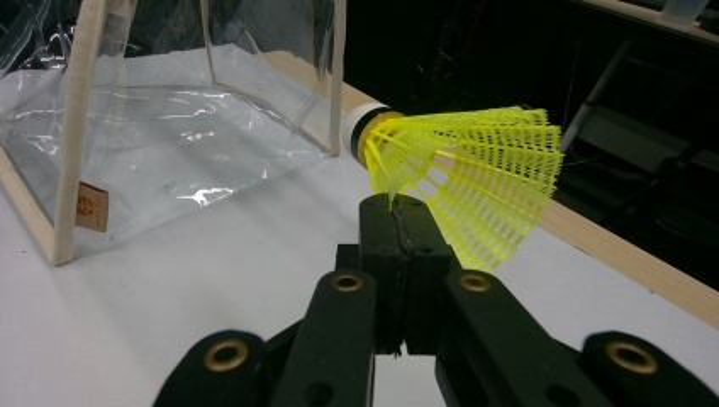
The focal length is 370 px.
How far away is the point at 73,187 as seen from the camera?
0.22 metres

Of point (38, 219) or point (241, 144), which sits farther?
point (241, 144)

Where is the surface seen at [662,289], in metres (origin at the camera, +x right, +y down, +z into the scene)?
(0.278, 0.079, 0.335)

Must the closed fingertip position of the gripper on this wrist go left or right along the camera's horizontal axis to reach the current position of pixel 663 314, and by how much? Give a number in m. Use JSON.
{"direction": "right", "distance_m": 0.227}

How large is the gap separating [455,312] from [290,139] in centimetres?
34.4

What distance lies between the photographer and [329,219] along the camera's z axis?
0.31 meters

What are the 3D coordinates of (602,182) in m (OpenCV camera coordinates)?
(1.077, -0.091, 1.617)

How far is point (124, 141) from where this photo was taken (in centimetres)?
34.2

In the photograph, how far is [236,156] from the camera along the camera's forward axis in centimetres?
35.2

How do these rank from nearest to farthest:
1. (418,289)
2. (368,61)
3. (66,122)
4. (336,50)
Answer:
(418,289), (66,122), (336,50), (368,61)

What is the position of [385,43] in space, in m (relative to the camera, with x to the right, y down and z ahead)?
(0.114, -0.674, 1.552)

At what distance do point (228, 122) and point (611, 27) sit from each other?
83.6 centimetres

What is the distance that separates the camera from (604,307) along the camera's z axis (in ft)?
0.92

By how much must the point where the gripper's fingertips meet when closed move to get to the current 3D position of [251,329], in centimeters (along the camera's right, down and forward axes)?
(-7.4, 7.1, 11.3)

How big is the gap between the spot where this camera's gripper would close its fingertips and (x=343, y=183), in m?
0.24

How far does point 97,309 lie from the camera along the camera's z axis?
0.718ft

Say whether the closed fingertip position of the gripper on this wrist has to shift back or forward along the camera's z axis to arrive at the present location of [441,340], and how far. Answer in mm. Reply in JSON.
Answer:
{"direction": "back", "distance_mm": 35}

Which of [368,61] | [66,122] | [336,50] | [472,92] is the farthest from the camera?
[472,92]

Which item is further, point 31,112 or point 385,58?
point 385,58

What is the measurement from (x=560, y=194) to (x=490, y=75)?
638 millimetres

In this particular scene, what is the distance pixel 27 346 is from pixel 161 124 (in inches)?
9.20

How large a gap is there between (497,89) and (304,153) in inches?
63.04

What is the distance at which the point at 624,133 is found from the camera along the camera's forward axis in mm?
1277

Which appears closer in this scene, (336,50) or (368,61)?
(336,50)

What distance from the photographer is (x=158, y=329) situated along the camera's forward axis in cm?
21.5

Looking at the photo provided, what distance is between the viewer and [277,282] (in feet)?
0.83

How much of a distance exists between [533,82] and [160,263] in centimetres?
170.0
